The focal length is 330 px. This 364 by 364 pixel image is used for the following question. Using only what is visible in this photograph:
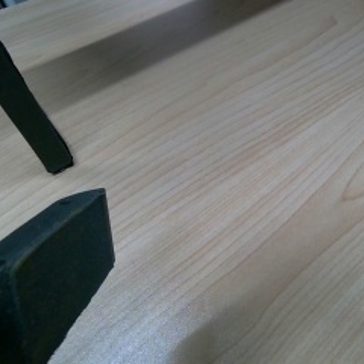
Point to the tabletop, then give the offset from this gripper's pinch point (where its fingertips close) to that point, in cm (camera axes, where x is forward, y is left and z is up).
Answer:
(256,152), offset (14.5, -3.1, 3.1)

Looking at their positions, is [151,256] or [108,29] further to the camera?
[108,29]

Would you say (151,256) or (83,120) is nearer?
(151,256)

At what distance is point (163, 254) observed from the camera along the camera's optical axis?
214 millimetres

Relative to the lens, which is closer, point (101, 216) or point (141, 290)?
point (101, 216)

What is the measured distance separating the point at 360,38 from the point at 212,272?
305 millimetres

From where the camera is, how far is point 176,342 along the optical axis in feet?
0.576

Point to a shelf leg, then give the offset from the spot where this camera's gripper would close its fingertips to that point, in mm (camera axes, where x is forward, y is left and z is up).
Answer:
[12,97], offset (134, 141, 65)

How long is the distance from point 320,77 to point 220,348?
256mm

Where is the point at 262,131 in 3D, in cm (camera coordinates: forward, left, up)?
(27.0, -6.8, 4.3)

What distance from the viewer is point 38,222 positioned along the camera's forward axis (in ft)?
0.261

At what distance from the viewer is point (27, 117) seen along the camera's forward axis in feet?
0.835

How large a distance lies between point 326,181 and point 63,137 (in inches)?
9.09

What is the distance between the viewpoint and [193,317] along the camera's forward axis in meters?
0.182

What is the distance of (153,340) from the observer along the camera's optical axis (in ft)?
0.587

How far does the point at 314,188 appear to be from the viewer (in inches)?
8.67

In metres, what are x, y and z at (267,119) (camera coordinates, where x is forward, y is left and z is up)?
(0.280, -0.075, 0.055)

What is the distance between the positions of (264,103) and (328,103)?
0.057 m

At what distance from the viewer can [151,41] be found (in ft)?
1.385
